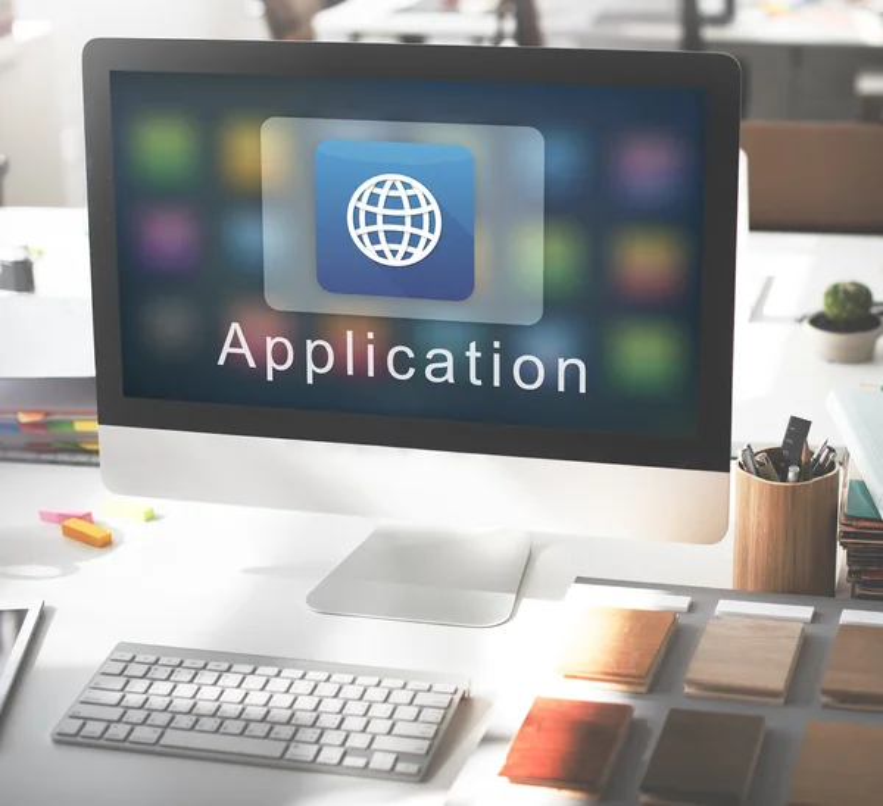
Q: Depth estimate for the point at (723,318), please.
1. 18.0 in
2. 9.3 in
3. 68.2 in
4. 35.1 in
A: 3
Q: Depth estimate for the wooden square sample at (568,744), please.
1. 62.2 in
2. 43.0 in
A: 1
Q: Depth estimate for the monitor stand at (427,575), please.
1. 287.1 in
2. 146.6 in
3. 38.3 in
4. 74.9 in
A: 4
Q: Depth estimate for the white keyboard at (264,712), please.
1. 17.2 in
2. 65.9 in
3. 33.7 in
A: 2
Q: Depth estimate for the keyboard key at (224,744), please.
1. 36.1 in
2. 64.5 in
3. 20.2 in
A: 2
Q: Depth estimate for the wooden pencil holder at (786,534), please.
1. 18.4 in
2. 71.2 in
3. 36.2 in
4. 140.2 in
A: 2
